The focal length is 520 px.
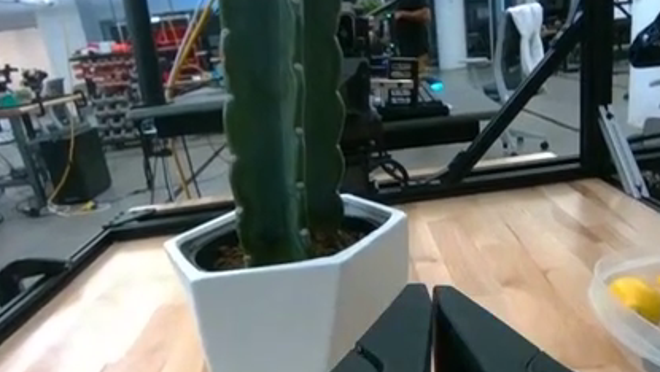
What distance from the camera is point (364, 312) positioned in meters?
0.296

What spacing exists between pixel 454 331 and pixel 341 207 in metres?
0.248

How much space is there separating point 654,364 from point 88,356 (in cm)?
48.3

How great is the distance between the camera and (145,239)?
81.7cm

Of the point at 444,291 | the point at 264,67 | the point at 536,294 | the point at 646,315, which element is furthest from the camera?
the point at 536,294

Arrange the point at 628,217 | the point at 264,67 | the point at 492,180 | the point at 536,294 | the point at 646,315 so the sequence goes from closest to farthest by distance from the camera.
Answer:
the point at 264,67
the point at 646,315
the point at 536,294
the point at 628,217
the point at 492,180

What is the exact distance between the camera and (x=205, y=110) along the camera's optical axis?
1270mm

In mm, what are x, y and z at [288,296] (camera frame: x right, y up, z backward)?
(-21, -59, -274)

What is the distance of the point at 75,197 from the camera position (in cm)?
443.0

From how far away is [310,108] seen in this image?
1.002 ft

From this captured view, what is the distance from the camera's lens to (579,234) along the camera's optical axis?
0.607 meters

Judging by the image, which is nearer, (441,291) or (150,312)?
(441,291)

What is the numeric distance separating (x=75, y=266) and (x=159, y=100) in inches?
24.27

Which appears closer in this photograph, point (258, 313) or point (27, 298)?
point (258, 313)

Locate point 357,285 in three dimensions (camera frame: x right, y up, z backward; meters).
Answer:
(0.015, -0.055, -0.282)

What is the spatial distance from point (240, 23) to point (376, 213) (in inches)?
5.87

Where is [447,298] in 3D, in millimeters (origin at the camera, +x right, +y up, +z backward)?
(22, -21, -94)

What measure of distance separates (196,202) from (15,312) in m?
0.361

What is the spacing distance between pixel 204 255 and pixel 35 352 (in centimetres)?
30.4

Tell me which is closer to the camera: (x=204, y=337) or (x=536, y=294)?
(x=204, y=337)

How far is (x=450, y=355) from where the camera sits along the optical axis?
0.081 metres

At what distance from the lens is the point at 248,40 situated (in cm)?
26.9

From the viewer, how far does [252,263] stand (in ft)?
1.006
